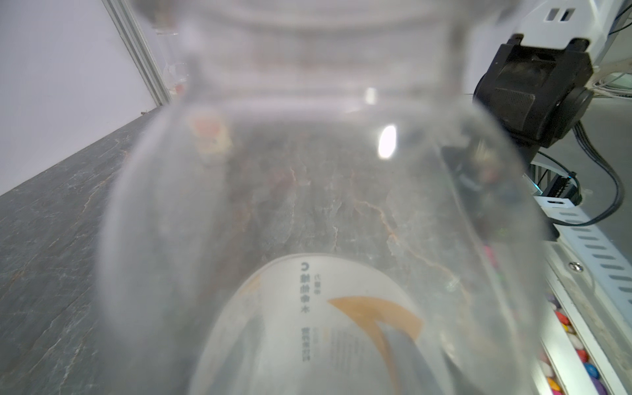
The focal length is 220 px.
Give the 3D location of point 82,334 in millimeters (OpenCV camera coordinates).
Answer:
(-211, 117, 198)

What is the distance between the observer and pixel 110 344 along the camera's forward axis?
189mm

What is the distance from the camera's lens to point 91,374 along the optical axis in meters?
0.17

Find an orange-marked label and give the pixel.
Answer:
[341, 325]

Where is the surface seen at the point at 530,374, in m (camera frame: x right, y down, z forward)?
(0.154, 0.123, 0.161)

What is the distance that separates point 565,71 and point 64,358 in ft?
1.50

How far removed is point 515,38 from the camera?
0.646 feet

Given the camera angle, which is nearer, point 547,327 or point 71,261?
point 547,327

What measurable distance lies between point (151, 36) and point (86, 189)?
446 mm

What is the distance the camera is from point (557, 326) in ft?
0.60

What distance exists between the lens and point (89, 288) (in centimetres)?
23.0

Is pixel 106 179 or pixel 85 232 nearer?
pixel 85 232

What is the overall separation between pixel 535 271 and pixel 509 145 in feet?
0.38

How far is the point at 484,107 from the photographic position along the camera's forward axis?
0.706 feet

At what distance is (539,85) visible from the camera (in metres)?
0.18

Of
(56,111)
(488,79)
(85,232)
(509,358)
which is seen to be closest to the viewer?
(509,358)

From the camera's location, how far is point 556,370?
162 millimetres

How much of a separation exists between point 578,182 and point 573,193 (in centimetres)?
1.5
